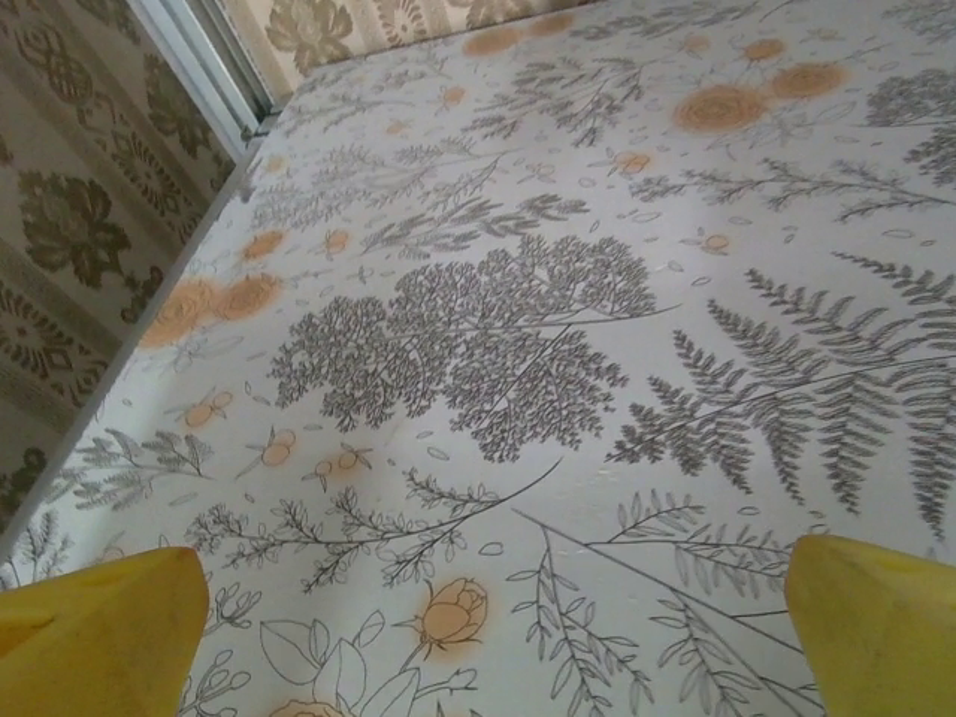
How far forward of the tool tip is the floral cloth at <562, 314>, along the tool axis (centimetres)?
13.4 centimetres.
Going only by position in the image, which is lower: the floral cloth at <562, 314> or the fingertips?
The fingertips.
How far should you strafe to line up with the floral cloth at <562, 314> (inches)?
1.1 inches to the right.
